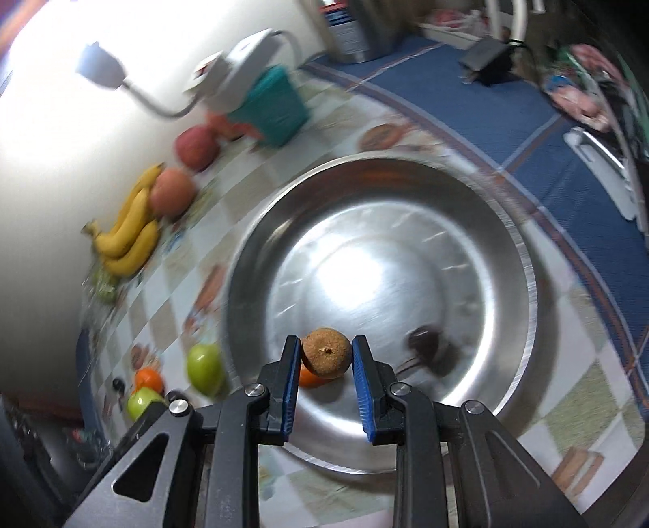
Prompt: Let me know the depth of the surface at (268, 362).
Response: About 0.191m from the camera.

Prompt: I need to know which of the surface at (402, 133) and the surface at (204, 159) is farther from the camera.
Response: Probably the surface at (204, 159).

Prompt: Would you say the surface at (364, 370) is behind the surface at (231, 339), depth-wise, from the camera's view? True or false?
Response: False.

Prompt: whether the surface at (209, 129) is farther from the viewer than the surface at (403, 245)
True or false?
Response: True.

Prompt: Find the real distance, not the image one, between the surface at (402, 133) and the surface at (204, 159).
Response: Best guess: 0.288m.

